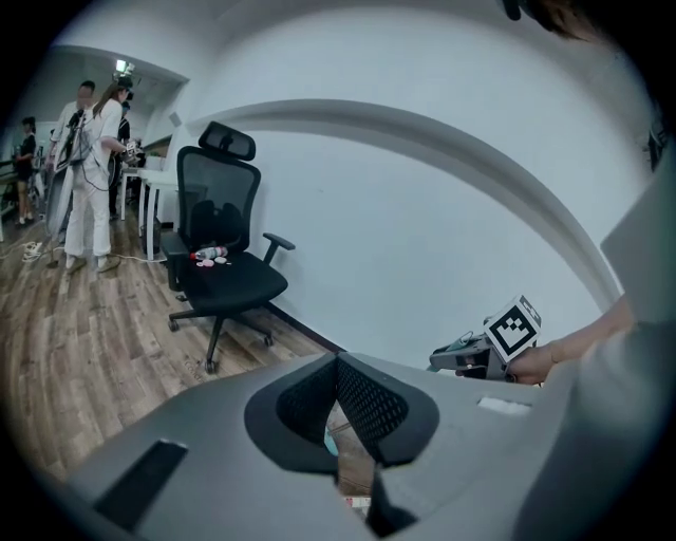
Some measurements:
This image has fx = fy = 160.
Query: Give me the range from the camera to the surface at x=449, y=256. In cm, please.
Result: ~72.6 cm
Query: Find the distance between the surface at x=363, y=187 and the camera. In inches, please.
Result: ~31.6 in
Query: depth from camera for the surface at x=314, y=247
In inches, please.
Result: ~38.9 in
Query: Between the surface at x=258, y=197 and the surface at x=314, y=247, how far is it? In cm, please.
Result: ~60.5 cm
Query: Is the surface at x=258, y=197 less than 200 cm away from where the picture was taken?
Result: yes
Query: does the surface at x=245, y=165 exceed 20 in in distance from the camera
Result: yes
